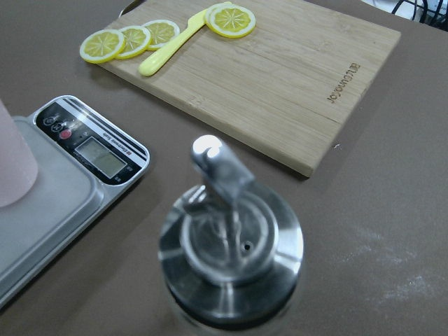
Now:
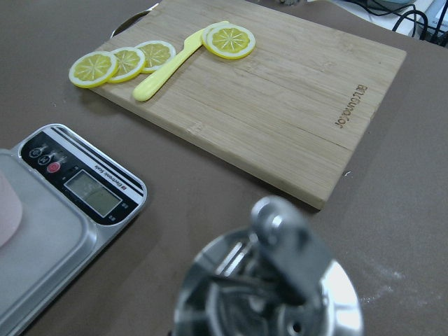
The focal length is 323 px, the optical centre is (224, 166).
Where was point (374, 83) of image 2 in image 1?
[367, 62]
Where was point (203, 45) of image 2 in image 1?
[206, 24]
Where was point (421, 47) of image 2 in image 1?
[417, 29]
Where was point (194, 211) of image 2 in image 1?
[192, 176]
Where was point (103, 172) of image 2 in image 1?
[110, 139]
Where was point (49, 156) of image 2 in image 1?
[61, 124]
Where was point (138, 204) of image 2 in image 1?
[141, 168]
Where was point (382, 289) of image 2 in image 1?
[361, 248]
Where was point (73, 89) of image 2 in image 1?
[83, 64]
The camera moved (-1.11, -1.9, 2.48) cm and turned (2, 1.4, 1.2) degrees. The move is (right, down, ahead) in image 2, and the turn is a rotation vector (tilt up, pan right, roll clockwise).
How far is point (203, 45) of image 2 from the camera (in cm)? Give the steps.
Same point in image 1: (206, 24)
Lens distortion: small
Without the rotation = (206, 24) rotated by (-2, -1.4, -1.2) degrees = (196, 38)
Parallax in x = 196 - 203 = -7 px, too small to triangulate
Estimated depth ≈ 39.8 cm
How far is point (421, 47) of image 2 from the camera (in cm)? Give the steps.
Same point in image 1: (417, 29)
Lens distortion: small
Without the rotation = (417, 29) rotated by (-2, -1.4, -1.2) degrees = (401, 40)
Parallax in x = 401 - 421 = -20 px
Pixels from centre = 401 - 224 = 177 px
Depth = (focal length × move right - pixels from centre × move ahead) / parallax = (323 × (-1.11) - 177 × 2.48) / (-20) = (-358.53 - 438.96) / (-20) = -797.49 / (-20) = 39.9 cm
